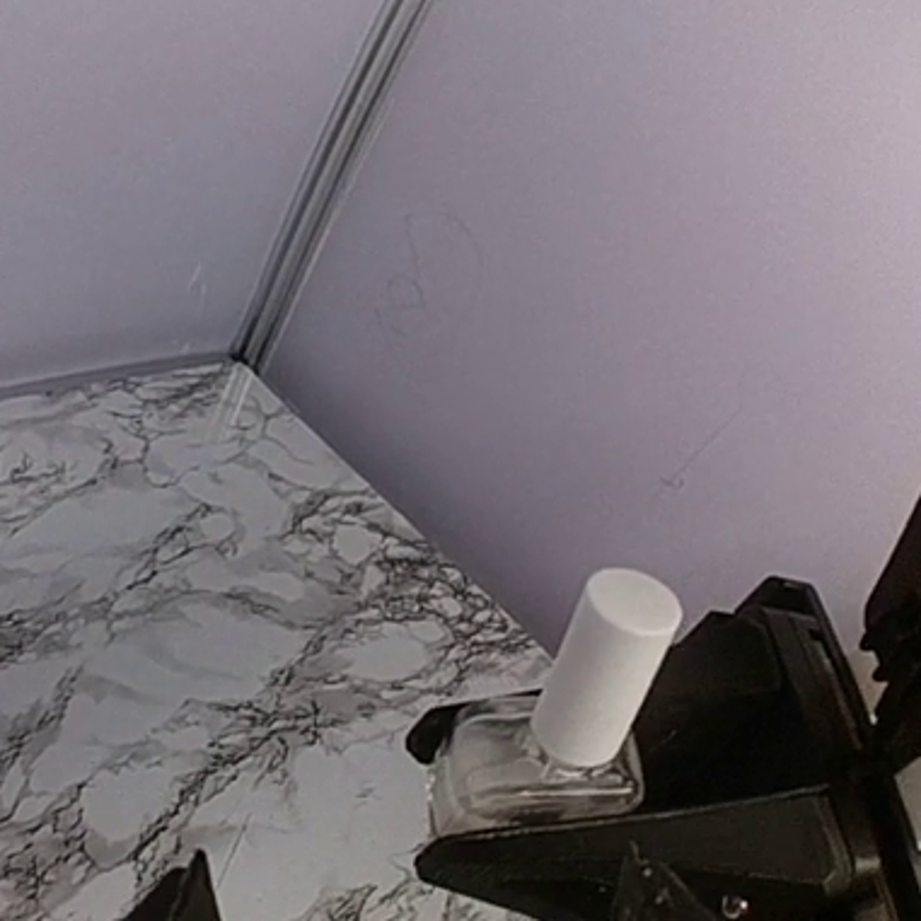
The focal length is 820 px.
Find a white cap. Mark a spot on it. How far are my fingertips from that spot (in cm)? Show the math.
Where the fingertips would meet: at (417, 906), depth ≈ 9.3 cm
White cap: at (627, 617), depth ≈ 11.5 cm
Forward = object depth - fingertip depth = 11.5 - 9.3 = 2.2 cm
Right of the fingertips ≈ 3.1 cm
Down from the fingertips ≈ -3.3 cm
Straight-line distance = √(forward² + right² + down²) = √(2.2² + 3.1² + (-3.3)²) = 5.0 cm
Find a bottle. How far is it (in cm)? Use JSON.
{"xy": [525, 757], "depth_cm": 13.6}
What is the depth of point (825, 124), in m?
0.520
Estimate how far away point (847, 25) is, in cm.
48.8
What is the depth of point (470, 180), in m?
0.708
